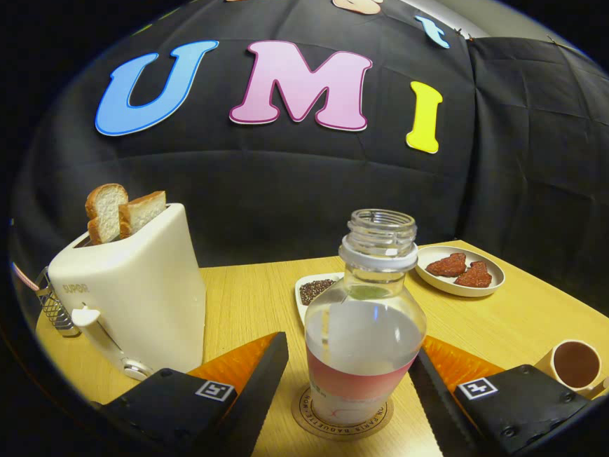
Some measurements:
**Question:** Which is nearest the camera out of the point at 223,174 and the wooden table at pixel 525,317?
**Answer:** wooden table at pixel 525,317

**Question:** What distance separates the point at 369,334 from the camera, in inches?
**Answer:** 3.3

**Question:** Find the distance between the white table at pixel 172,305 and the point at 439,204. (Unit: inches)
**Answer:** No white table in view

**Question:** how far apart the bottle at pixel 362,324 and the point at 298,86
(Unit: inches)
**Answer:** 22.4

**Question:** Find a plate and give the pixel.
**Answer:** 460,270

